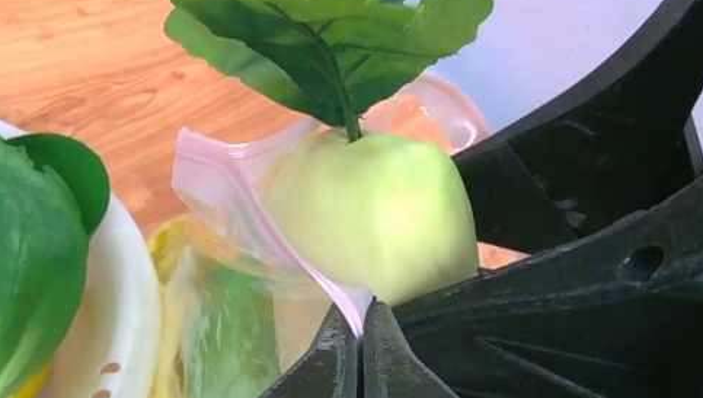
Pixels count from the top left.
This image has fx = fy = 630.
Report the depth value at the spot at 101,372. Give it in millimetres.
around 259 mm

I'd like the distance from the camera to the spot at 76,320. Give it in millimetres.
around 283 mm

Given the spot at 559,22 and the spot at 384,182, return the one closer to the camera.
the spot at 384,182

Tell me the distance between the spot at 367,391 and the spot at 101,372. Give it in millimetres.
around 203 mm

Does the spot at 376,378 sit beyond the 40 mm mark from the camera? (Y/N)
Y

How far away from the viewer does the spot at 367,391 sit, in millimetres?
around 91 mm

